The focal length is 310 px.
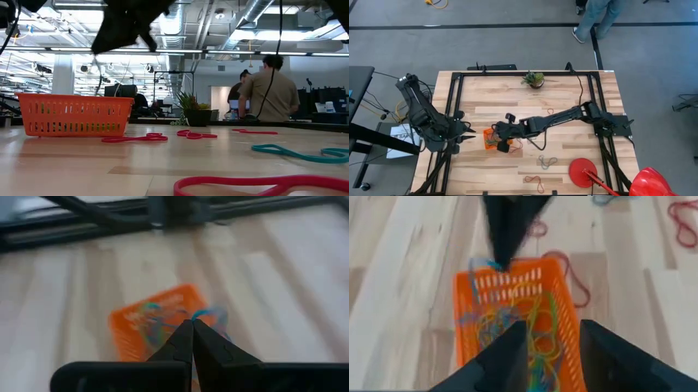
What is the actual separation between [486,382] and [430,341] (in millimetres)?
305

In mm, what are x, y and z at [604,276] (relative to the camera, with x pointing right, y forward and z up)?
(101, 387, 22)

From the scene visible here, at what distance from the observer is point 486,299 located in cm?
36.4

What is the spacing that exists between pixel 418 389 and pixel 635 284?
0.897ft

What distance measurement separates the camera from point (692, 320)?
350 mm

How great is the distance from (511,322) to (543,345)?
0.145 feet

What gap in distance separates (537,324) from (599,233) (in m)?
0.162

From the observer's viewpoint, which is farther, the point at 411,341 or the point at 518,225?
the point at 411,341

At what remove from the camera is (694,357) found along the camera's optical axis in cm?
32.8

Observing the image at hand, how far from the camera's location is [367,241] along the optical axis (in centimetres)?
43.6

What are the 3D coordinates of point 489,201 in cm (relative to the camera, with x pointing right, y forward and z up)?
(-2.3, 21.0, 6.3)

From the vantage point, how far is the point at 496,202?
209 millimetres

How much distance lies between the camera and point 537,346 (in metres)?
0.339

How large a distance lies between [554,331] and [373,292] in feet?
0.750

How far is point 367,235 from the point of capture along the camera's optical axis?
1.453ft

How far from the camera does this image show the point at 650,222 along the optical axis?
430 millimetres

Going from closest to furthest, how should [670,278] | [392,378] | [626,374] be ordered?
[626,374], [392,378], [670,278]

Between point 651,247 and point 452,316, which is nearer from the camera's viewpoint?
point 452,316

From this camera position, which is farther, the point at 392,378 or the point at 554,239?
the point at 554,239

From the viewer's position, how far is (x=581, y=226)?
0.433 meters

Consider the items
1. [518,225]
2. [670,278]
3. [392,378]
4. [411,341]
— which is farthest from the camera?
[670,278]

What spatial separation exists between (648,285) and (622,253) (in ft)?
0.181

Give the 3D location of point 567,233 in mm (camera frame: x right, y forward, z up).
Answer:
(61, 427, 83)
